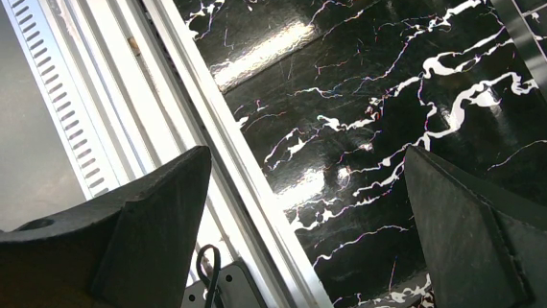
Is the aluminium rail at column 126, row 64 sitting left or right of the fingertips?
Left.

